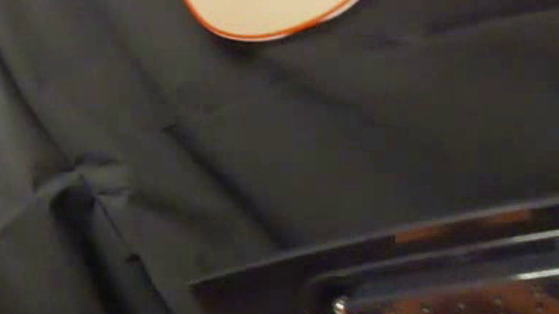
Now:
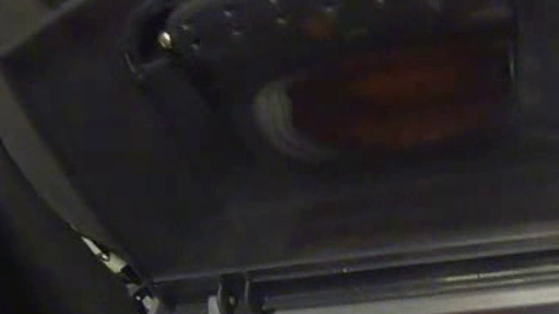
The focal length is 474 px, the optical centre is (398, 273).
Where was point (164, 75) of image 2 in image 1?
out of view
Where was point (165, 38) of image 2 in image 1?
[338, 307]
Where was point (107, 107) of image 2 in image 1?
out of view
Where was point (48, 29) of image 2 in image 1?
[230, 270]
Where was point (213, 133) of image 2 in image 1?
out of view
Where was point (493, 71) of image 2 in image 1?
out of view
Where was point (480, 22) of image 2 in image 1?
out of view
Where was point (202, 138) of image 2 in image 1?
out of view
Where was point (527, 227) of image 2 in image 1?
out of view
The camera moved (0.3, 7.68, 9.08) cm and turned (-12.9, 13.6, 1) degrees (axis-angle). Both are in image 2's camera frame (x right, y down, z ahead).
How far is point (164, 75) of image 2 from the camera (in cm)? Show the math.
Match in image 1: out of view, so can't triangulate
Depth by eye ~ 17.8 cm
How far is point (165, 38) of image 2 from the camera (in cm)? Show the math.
Match in image 1: (338, 307)
Lens distortion: too large to triangulate
Depth by eye ~ 16.3 cm
